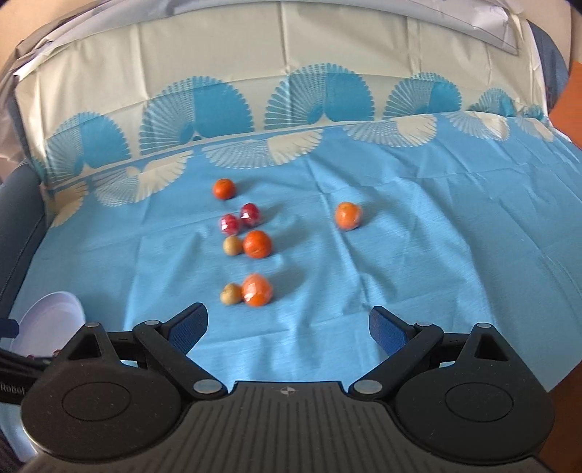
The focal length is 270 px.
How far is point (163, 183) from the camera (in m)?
0.517
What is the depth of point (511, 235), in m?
0.330
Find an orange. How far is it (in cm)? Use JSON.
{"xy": [257, 289], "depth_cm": 29.8}
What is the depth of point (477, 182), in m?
0.423
